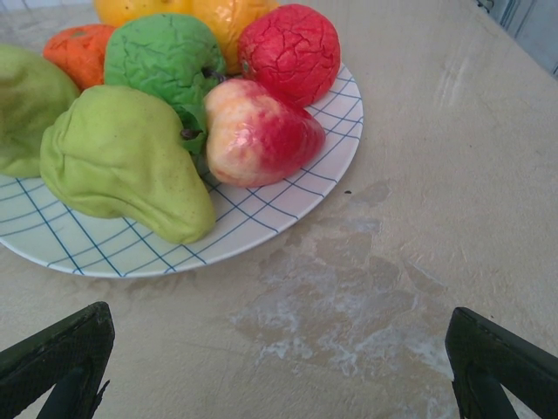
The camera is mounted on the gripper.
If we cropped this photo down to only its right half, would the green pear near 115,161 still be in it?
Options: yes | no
no

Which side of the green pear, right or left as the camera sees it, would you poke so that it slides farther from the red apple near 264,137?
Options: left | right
right

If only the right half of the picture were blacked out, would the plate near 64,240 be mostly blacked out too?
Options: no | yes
no

